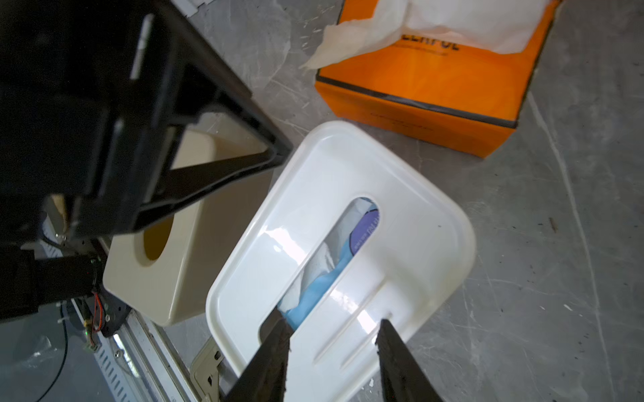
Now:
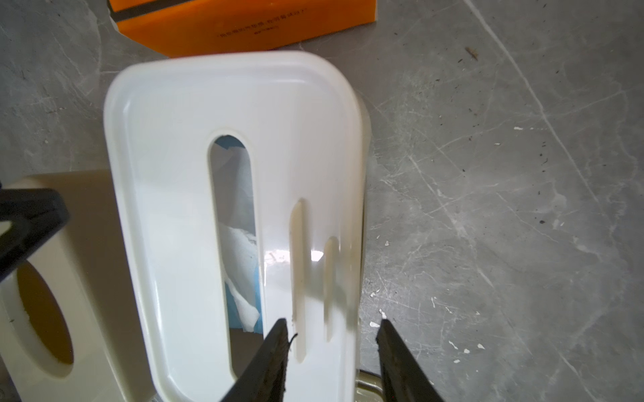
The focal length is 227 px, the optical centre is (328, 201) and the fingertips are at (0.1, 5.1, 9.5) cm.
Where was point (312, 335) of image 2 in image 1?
[333, 354]
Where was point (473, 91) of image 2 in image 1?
[540, 254]
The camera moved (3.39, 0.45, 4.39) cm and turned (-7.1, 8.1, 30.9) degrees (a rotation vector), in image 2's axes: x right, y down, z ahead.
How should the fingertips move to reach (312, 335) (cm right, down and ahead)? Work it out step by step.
In image 1: (333, 354)
Lens distortion: small, but non-square pixels can throw off triangulation
Depth ≈ 12.6 cm
Right of the camera ≈ -0.9 cm
Down from the camera ≈ 7.0 cm
From the fingertips = (right, down, depth) − fingertips = (-0.9, 7.0, 12.6) − (0.1, 5.1, 9.5) = (-1.0, 1.9, 3.1) cm
Between the fingers? no
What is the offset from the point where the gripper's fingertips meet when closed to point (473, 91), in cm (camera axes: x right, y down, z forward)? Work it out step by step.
In image 1: (540, 254)
Lens distortion: small, but non-square pixels can throw off triangulation
Depth ≈ 17.8 cm
Right of the camera ≈ 11.4 cm
Down from the camera ≈ -8.0 cm
From the fingertips = (right, down, depth) − fingertips = (11.4, -8.0, 17.8) − (0.1, 5.1, 9.5) = (11.3, -13.1, 8.3) cm
Between the fingers? no
